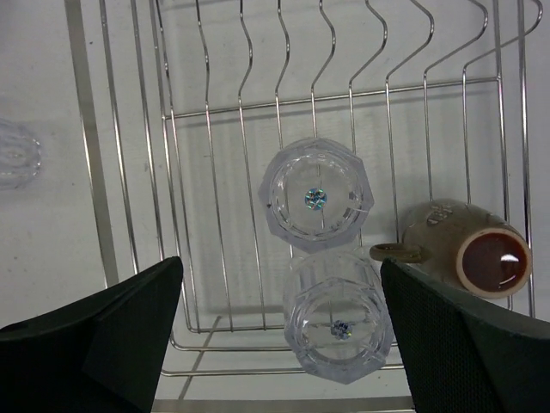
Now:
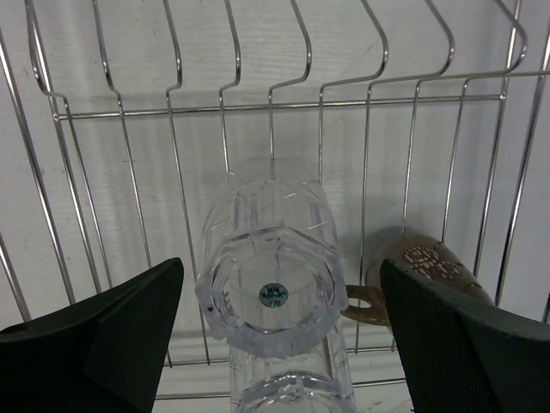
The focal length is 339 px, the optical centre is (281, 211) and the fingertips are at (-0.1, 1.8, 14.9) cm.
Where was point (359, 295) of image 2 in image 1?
[395, 249]
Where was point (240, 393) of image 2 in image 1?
[292, 303]
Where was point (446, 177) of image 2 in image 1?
[463, 152]
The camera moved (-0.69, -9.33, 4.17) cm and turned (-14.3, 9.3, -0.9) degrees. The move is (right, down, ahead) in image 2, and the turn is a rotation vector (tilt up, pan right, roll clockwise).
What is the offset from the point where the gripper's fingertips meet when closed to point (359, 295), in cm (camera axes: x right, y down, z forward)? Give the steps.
In image 1: (395, 249)
Lens distortion: small
With the camera's turn undone = (395, 249) rotated by (14.3, -9.3, 0.9) degrees = (336, 165)
Shift in y = 165 - 295 = -130 px
Pixels from centre = 165 - 211 = -46 px
Depth = (focal length * move down - pixels from centre * move ahead) / shift = (339 * (-9.33) - (-46) * 4.17) / (-130) = (-3162.87 - (-191.82)) / (-130) = -2971.05 / (-130) = 22.9 cm
Right of the camera = (x - centre x) * depth / focal length = (359 - 281) * 22.9 / 339 = 5.3 cm
Down from the camera = (y - centre y) * depth / focal length = (295 - 211) * 22.9 / 339 = 5.7 cm
From the fingertips = (right, down, depth) - fingertips = (5.3, 5.7, 22.9) - (-0.1, 1.8, 14.9) = (5.4, 3.9, 8.0) cm
Would the fingertips close on that exact spot? no
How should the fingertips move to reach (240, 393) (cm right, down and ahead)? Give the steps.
In image 1: (292, 303)
Lens distortion: small
With the camera's turn undone = (292, 303) rotated by (14.3, -9.3, 0.9) degrees = (236, 216)
Shift in y = 216 - 393 = -177 px
Pixels from centre = 216 - 211 = 5 px
Depth = (focal length * move down - pixels from centre * move ahead) / shift = (339 * (-9.33) - 5 * 4.17) / (-177) = (-3162.87 - 20.85) / (-177) = -3183.72 / (-177) = 18.0 cm
Right of the camera = (x - centre x) * depth / focal length = (240 - 281) * 18.0 / 339 = -2.2 cm
Down from the camera = (y - centre y) * depth / focal length = (393 - 211) * 18.0 / 339 = 9.7 cm
From the fingertips = (right, down, depth) - fingertips = (-2.2, 9.7, 18.0) - (-0.1, 1.8, 14.9) = (-2.1, 7.9, 3.1) cm
Would the fingertips close on that exact spot? no
